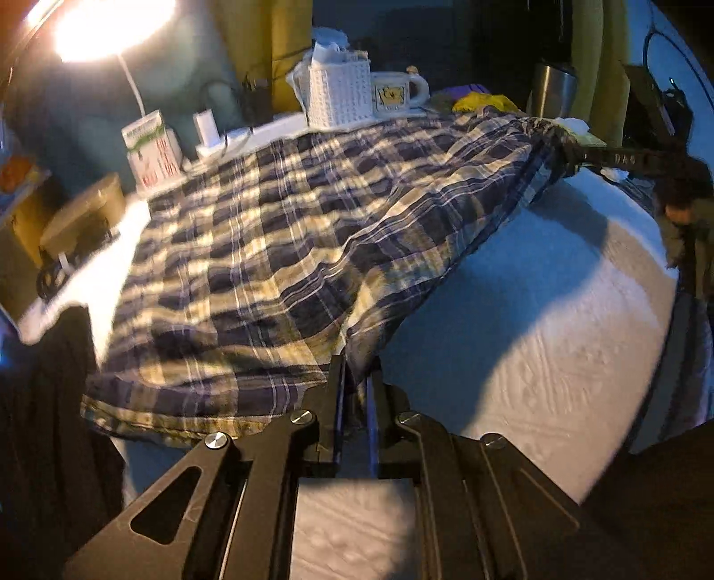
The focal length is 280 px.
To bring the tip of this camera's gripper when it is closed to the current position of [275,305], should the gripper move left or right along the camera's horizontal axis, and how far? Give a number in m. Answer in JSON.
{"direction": "left", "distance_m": 0.042}

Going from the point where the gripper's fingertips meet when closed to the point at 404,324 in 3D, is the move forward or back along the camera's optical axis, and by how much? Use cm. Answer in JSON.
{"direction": "forward", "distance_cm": 2.7}

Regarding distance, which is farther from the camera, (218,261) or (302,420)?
(218,261)

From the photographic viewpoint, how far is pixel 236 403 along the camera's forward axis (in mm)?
117

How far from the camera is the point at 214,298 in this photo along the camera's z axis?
156 millimetres

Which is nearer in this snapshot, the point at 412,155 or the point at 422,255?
the point at 422,255

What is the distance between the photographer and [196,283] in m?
0.168

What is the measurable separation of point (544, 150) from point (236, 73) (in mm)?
427

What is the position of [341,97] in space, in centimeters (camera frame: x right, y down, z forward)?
(-1.7, -29.8, 33.3)

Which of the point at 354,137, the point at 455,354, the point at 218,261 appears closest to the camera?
the point at 455,354

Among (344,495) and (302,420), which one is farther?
(344,495)

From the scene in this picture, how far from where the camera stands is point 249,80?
31.0cm

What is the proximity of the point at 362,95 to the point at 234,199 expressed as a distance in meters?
0.283

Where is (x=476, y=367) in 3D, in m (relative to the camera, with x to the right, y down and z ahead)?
(0.069, 0.040, 0.139)

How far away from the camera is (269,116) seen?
1.169ft

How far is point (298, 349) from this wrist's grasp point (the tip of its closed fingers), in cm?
2.8

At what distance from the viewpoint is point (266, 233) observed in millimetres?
187

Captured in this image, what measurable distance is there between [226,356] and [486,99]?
19.35 inches

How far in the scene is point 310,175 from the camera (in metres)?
0.232

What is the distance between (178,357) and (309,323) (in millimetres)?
83

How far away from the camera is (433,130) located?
24.6 cm

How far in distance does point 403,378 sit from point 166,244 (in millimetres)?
227

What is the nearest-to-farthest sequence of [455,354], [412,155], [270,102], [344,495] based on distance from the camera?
[344,495], [455,354], [412,155], [270,102]

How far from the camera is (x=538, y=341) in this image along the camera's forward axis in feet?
0.472

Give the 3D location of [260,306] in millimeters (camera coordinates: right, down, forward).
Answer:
(-51, 6, 147)

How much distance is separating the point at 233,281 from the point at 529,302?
199 millimetres

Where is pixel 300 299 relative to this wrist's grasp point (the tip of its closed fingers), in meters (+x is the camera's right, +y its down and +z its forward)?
(-0.027, -0.033, 0.012)
